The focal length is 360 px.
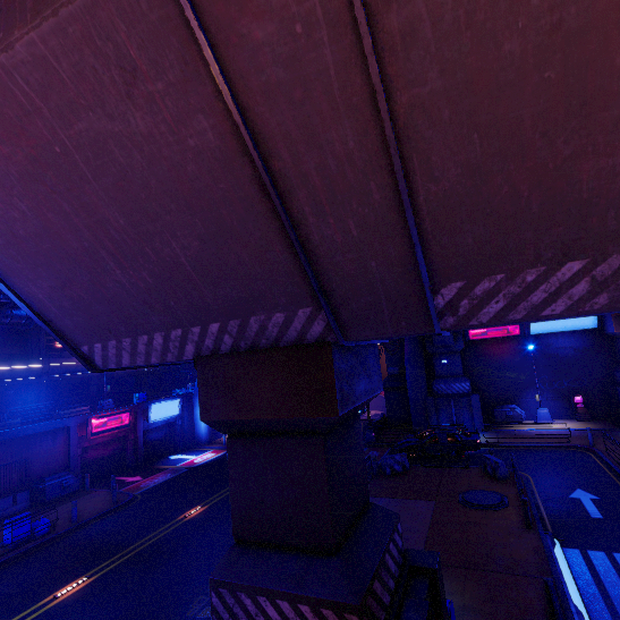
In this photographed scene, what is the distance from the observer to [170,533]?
55.6 ft

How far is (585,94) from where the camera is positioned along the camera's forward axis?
9.90 ft

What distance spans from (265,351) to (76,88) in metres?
4.26

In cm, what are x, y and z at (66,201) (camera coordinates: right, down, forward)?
(-339, -152, 505)

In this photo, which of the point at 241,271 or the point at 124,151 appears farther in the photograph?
the point at 241,271

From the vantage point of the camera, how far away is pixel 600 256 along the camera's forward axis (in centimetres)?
389

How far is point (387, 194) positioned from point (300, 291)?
1.86 meters

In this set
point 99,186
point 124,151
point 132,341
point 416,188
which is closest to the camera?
point 416,188

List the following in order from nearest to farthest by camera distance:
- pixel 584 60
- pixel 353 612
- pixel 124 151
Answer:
pixel 584 60
pixel 124 151
pixel 353 612

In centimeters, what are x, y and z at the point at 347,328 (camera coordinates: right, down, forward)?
(56, 27, 545)

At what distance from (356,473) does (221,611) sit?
3.21 m

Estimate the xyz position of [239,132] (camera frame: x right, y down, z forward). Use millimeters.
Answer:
(-756, -1924, 3878)

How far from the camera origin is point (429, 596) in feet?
23.5

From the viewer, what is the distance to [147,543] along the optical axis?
1618 centimetres

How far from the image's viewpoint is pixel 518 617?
31.2 feet

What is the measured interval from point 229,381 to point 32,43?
5.08 metres

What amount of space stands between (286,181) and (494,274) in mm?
2704

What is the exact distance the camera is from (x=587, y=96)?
3022 mm

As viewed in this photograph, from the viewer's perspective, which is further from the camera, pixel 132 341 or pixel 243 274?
pixel 132 341

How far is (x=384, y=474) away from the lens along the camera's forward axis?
68.8ft

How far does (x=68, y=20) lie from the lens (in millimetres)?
3535

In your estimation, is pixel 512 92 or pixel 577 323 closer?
pixel 512 92

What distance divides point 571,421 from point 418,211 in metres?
32.2
